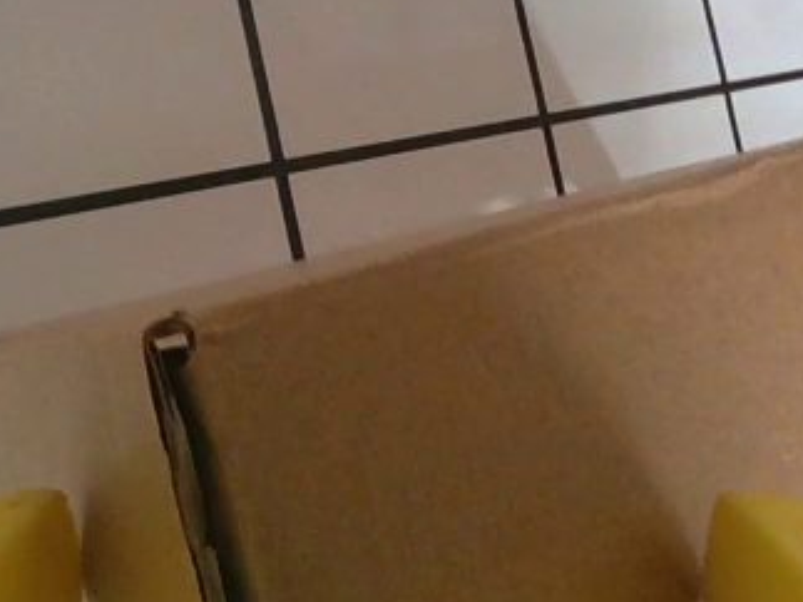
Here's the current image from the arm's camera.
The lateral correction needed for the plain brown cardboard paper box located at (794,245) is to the right.
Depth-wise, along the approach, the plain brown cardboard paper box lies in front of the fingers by 1 inch.
